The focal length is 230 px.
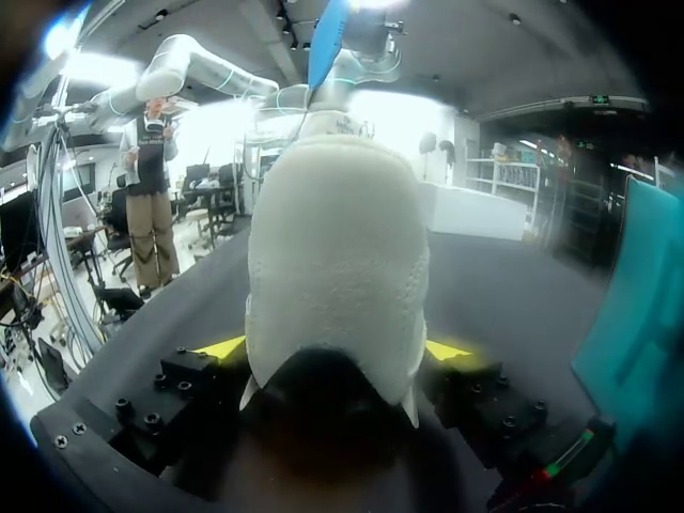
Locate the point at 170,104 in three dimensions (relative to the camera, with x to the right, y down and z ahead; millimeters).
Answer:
(-3645, -3437, 3085)

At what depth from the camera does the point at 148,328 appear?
0.460 feet

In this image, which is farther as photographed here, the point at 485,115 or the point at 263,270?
the point at 485,115

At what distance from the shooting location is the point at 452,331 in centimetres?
16.0

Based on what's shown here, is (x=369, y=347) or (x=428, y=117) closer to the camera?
(x=369, y=347)

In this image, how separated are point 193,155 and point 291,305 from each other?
530.5cm

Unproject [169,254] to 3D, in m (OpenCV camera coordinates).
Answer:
(-1.370, -0.036, 1.510)

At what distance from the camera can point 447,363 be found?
0.235 feet

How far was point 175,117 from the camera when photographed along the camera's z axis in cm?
346.7

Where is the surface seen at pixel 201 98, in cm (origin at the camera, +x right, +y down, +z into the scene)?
(-298.2, -358.4, 342.9)

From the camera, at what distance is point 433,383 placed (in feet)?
0.240

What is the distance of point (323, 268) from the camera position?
6.1cm

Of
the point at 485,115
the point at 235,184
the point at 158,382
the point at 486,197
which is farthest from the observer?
the point at 485,115

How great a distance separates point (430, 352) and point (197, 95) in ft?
19.335

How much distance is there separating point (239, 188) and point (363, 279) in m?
2.359

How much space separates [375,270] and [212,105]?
5494mm

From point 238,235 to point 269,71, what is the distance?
4951 millimetres

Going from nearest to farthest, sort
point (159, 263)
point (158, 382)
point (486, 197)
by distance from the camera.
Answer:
point (158, 382), point (486, 197), point (159, 263)

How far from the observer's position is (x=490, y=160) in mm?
3270

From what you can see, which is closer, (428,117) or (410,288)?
(410,288)

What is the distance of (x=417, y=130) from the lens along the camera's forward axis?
13.292 feet

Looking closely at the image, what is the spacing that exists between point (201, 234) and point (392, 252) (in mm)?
3433

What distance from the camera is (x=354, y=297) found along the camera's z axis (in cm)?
6.1
